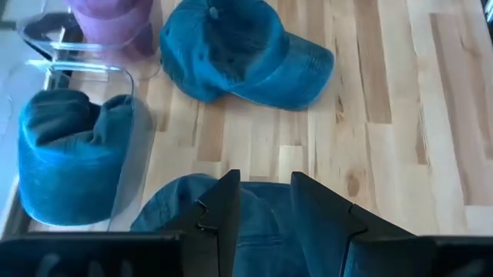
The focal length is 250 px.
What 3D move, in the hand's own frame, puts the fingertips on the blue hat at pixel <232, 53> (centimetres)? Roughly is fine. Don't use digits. three centimetres to the left; five centimetres up; twenty-nine centimetres forward
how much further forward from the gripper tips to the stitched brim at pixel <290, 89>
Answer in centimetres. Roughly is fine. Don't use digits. twenty-nine centimetres
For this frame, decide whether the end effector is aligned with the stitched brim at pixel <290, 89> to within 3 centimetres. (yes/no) no
